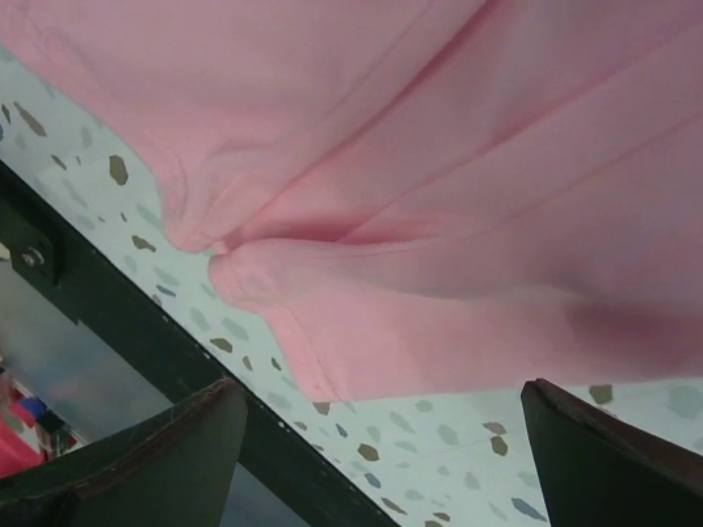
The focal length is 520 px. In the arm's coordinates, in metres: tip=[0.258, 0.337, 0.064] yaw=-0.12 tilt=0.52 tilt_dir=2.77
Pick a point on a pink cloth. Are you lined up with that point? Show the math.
Pink cloth: at (459, 195)
Spot straight below the gripper: (458, 280)
Gap right in the image: about -0.003 m
Gap up in the image: about 0.034 m
Image right, in the arm's axes = (cos(yaw), sin(yaw)) = (cos(-0.12), sin(-0.12)) = (0.993, -0.120)
Image up, in the arm's axes = (-sin(yaw), cos(yaw)) = (0.120, 0.993)
Move = gap right * image right + gap up * image up = -0.003 * (0.993, -0.120) + 0.034 * (0.120, 0.993) = (0.001, 0.034) m
Target = tip + move = (0.258, 0.337) + (0.001, 0.034) = (0.259, 0.371) m
Distance to move = sqrt(0.001^2 + 0.034^2) = 0.034 m
Lined up (within 0.02 m)? 0.034 >= 0.02, so no
